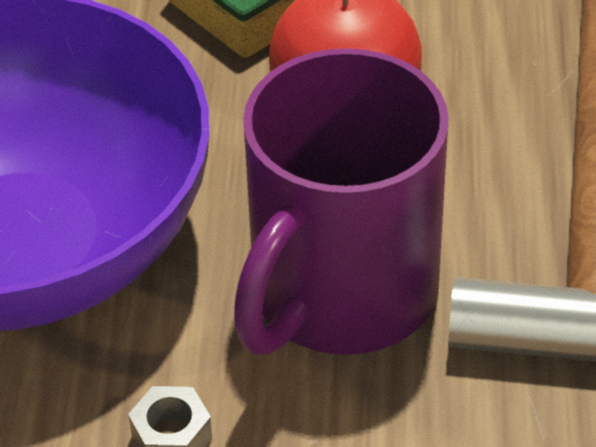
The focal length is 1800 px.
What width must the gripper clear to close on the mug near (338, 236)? 2.8 inches.
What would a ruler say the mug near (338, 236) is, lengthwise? 4.5 inches.
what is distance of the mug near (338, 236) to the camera 24.9 inches.
